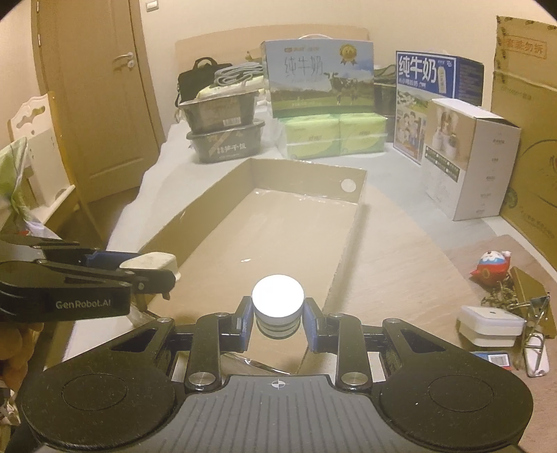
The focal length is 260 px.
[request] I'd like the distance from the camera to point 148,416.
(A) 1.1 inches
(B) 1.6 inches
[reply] (B) 1.6 inches
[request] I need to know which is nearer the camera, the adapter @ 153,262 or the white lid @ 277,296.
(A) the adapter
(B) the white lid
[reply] (B) the white lid
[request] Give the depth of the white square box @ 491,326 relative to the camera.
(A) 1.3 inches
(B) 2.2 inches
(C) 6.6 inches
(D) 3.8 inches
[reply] (C) 6.6 inches
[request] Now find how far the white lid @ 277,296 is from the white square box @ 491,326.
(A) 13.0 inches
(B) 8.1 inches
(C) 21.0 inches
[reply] (B) 8.1 inches
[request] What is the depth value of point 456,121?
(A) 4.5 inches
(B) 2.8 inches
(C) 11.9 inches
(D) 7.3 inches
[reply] (C) 11.9 inches
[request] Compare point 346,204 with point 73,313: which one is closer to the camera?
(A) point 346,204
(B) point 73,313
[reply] (B) point 73,313
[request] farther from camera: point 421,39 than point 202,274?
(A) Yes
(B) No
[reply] (A) Yes
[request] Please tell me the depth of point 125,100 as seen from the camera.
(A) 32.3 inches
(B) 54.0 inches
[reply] (B) 54.0 inches
